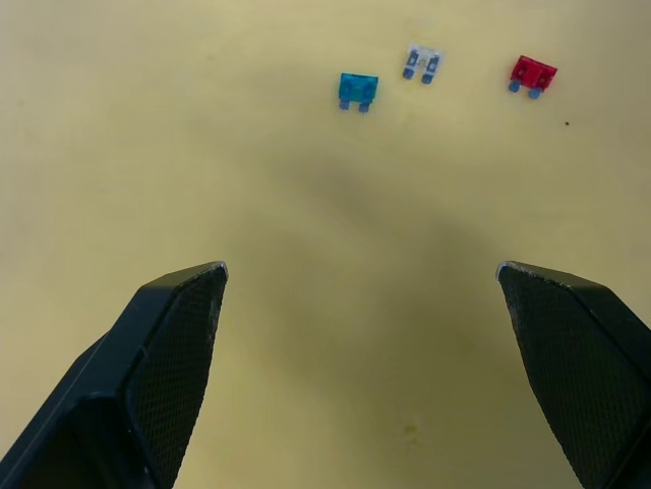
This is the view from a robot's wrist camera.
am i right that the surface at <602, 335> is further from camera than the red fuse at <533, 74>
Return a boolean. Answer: false
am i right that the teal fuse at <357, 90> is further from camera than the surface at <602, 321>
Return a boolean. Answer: true
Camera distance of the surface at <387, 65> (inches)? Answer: roughly 7.9 inches
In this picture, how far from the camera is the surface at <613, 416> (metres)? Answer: roughly 0.063 metres
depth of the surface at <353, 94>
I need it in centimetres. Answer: roughly 19.4 centimetres
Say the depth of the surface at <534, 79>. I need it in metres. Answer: roughly 0.186 metres
